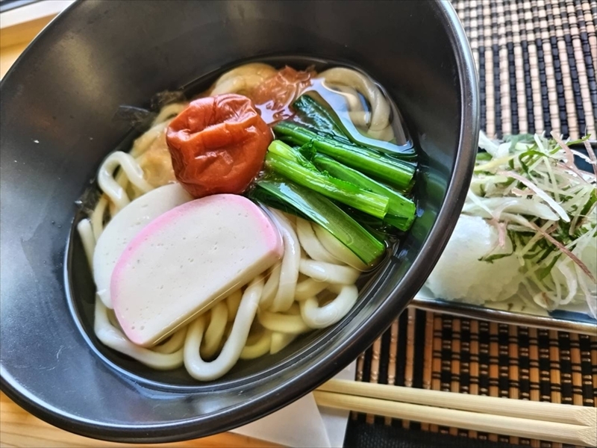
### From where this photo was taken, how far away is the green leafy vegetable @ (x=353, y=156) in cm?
about 21.6 centimeters

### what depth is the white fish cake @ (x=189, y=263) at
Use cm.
about 20.9 centimeters

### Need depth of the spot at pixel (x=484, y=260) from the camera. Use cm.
about 21.3 centimeters

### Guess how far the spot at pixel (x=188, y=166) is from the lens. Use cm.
about 21.4 centimeters

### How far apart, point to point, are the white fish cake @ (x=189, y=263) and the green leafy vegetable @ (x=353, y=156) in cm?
about 6.1 centimeters

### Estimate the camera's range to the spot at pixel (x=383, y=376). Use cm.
about 21.4 centimeters

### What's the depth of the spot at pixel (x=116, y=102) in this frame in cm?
about 24.4 centimeters

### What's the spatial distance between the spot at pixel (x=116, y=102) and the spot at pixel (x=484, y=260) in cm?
about 13.9 centimeters

